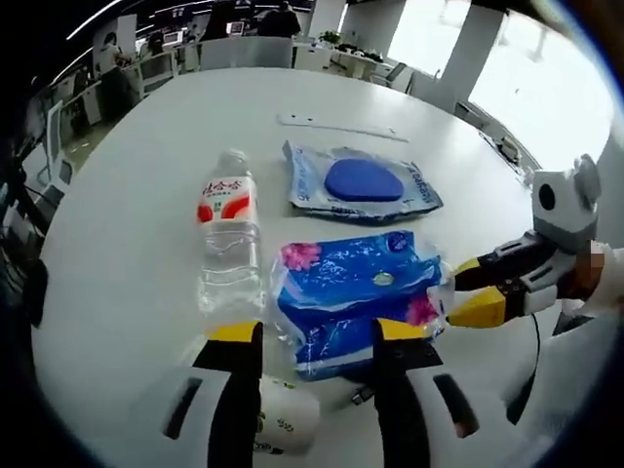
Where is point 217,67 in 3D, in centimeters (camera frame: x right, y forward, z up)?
(-44.4, 61.3, 72.9)

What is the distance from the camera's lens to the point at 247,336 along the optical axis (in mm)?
81

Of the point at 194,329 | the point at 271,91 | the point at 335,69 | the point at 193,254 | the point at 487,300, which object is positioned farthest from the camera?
the point at 335,69

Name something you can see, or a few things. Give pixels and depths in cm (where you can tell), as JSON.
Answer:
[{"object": "clear water bottle", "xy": [229, 244]}, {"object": "thin strip", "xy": [341, 127], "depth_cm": 36.2}, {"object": "blue tissue pack", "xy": [356, 292], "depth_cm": 14.5}, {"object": "white paper cup", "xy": [285, 421]}, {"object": "white round table", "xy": [127, 244]}]

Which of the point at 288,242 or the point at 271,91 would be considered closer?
the point at 288,242

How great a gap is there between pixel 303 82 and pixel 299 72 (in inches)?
7.05

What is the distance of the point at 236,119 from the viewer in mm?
320

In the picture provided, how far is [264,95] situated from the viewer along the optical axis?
0.415 metres

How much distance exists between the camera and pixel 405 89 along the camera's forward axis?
2675mm

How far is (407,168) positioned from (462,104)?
2200mm

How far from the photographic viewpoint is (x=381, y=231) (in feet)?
0.753

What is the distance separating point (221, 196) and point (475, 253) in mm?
338

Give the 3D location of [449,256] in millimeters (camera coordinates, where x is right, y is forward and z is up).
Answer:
(175, 232, -33)

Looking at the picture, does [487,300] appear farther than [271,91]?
No

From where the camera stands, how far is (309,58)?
209.9 centimetres

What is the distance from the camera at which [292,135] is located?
12.29 inches

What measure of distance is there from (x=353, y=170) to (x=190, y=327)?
254 mm

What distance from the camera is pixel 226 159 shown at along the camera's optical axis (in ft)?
0.621
